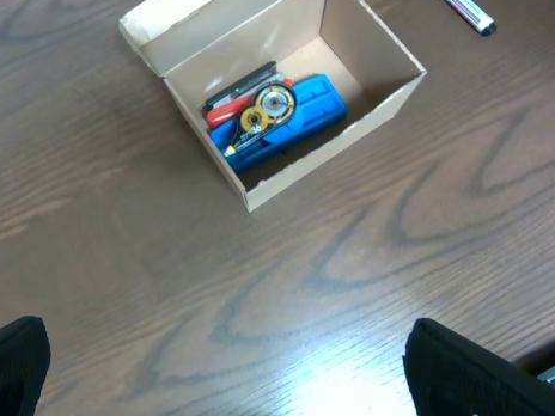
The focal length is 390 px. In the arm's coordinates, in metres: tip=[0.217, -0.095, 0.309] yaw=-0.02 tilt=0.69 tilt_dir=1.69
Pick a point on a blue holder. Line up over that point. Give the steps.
Blue holder: pixel (322, 109)
Where the gripper would land: (255, 300)
Gap right in the image ≈ 0.074 m
Gap up in the image ≈ 0.199 m
Image right, in the arm's axes = (cos(yaw), sin(yaw)) = (cos(-0.02), sin(-0.02)) = (1.000, -0.020)
Image up, in the arm's axes = (-sin(yaw), cos(yaw)) = (0.020, 1.000)
Move = gap right × image right + gap up × image up = 0.074 × (1.000, -0.020) + 0.199 × (0.020, 1.000) = (0.078, 0.198) m
Goal = tip + move = (0.217, -0.095) + (0.078, 0.198) = (0.295, 0.103) m
Distance to move = √(0.078² + 0.198²) = 0.213 m
Lined up before moving (within 0.02 m)? 0.213 ≥ 0.02, so no
